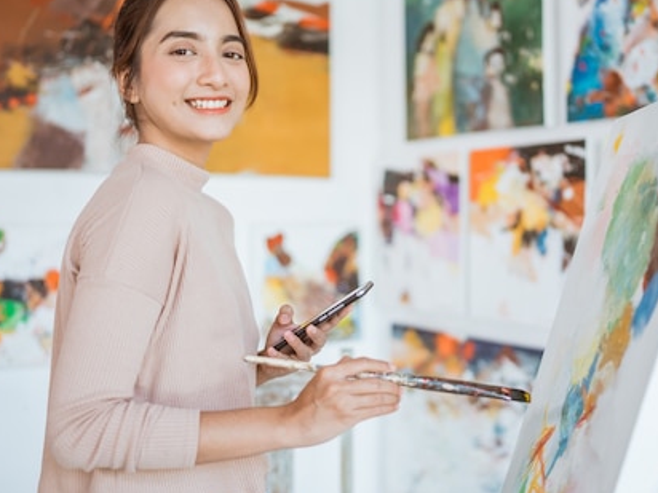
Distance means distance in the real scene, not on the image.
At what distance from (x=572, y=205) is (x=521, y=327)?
1.38 feet

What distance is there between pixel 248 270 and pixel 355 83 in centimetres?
78

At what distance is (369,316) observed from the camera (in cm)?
319

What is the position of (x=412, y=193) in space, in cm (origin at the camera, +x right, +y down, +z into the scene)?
(28, -18, 298)

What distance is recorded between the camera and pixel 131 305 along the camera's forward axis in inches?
43.0

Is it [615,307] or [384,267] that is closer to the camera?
[615,307]

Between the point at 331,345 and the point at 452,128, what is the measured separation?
2.87 feet

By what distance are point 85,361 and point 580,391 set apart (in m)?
0.60

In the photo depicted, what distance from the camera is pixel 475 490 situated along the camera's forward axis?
2.72m

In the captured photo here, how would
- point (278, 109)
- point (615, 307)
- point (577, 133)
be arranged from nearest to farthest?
1. point (615, 307)
2. point (577, 133)
3. point (278, 109)

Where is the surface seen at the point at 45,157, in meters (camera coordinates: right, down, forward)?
(-0.84, -0.27, 2.68)

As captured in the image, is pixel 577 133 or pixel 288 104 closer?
pixel 577 133

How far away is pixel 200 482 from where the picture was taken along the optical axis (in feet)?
3.95

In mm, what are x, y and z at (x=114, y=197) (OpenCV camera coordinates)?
(-282, -65, 1180)

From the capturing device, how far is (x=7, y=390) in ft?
8.65

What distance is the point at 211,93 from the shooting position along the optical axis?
133 cm

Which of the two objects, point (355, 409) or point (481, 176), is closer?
point (355, 409)

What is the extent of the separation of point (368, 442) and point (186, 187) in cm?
209

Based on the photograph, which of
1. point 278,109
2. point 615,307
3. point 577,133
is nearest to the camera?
point 615,307

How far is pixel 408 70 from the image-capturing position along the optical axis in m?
3.01

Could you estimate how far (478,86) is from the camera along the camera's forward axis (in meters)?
2.67

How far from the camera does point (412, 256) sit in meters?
2.98

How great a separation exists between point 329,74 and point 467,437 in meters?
1.33
